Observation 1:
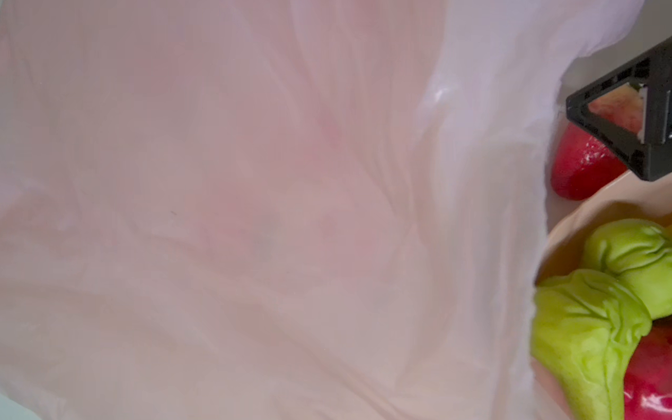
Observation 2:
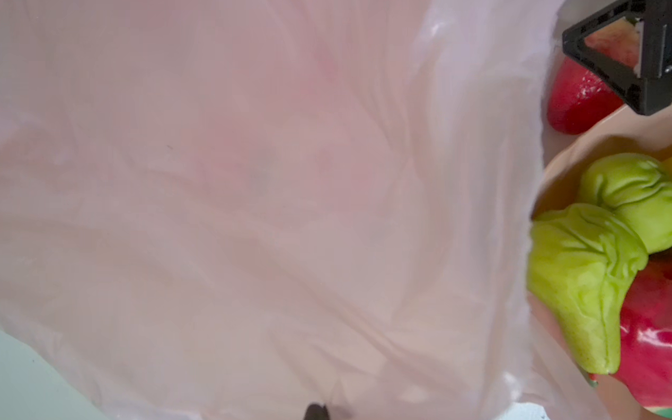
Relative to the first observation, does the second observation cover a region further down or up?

down

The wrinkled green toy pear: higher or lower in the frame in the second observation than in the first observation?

higher

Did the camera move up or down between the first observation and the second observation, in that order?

down

